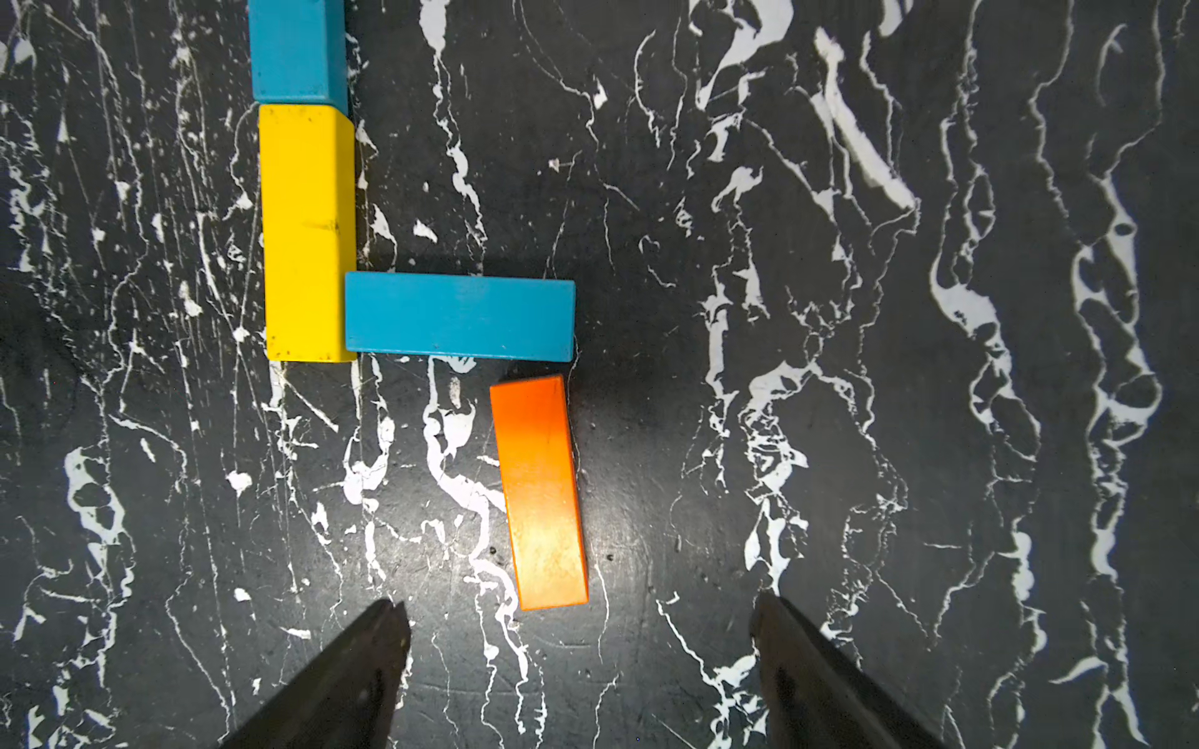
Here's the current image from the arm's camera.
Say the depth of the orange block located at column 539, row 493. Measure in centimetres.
17.0 cm
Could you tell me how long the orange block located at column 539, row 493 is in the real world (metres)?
0.089 m
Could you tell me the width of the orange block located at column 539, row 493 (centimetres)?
3.0 cm
